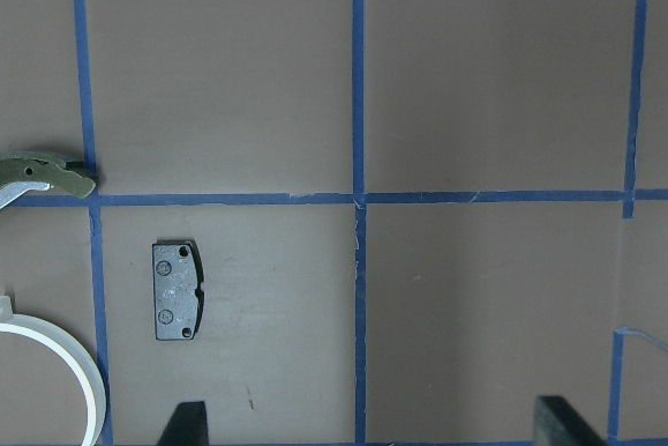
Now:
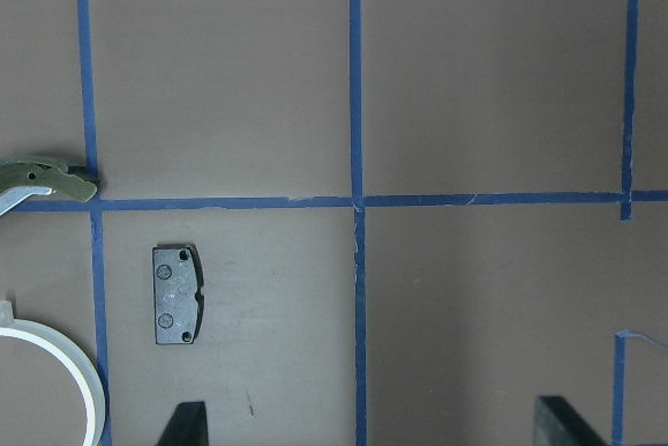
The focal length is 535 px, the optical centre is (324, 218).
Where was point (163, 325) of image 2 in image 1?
[163, 320]
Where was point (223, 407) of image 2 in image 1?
[223, 401]
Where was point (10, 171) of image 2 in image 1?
[7, 166]
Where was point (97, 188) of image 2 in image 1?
[96, 184]
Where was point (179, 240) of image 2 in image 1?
[179, 237]
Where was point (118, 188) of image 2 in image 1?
[117, 184]
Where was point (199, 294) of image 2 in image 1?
[199, 290]
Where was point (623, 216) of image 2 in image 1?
[625, 215]
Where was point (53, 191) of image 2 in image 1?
[51, 186]
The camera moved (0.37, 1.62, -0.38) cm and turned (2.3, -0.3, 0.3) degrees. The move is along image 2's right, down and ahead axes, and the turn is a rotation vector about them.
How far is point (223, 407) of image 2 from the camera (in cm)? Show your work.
Same point in image 1: (223, 401)
Lens distortion: small
With the camera's turn undone = (223, 401) rotated by (-2.3, 0.3, -0.3) degrees = (225, 426)
Parallax in y = 426 - 407 = 19 px
Pixels from centre = 426 - 218 = 208 px
Depth = (focal length * move down - pixels from centre * move ahead) / parallax = (535 * 1.62 - 208 * (-0.38)) / 19 = (866.7 - (-79.04)) / 19 = 945.74 / 19 = 49.8 cm
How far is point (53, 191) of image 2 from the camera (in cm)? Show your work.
Same point in image 1: (51, 186)
Lens distortion: small
With the camera's turn undone = (51, 186) rotated by (-2.3, 0.3, -0.3) degrees = (55, 209)
Parallax in y = 209 - 191 = 18 px
Pixels from centre = 209 - 218 = -9 px
Depth = (focal length * move down - pixels from centre * move ahead) / parallax = (535 * 1.62 - (-9) * (-0.38)) / 18 = (866.7 - 3.42) / 18 = 863.28 / 18 = 48.0 cm
